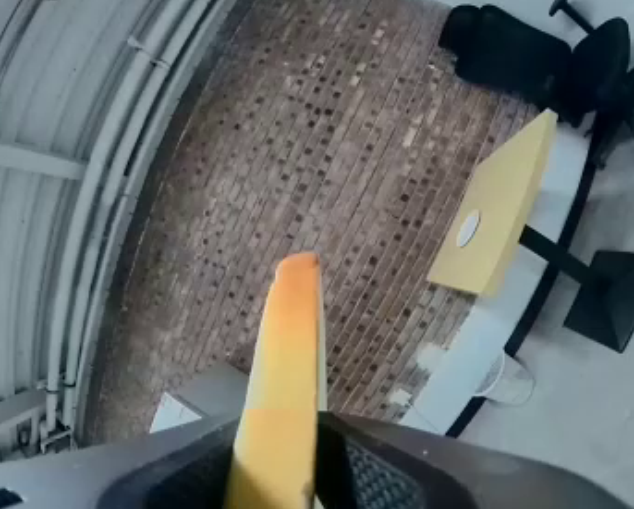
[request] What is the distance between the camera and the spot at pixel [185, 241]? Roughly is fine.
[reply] 1.74 m
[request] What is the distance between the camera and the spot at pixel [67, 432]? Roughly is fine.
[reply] 1.72 m
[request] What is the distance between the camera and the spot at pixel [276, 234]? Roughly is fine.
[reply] 1.66 m
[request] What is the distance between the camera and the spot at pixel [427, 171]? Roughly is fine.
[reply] 1.54 m
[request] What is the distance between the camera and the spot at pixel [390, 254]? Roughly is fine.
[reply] 1.57 m
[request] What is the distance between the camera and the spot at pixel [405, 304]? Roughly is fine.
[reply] 1.56 m
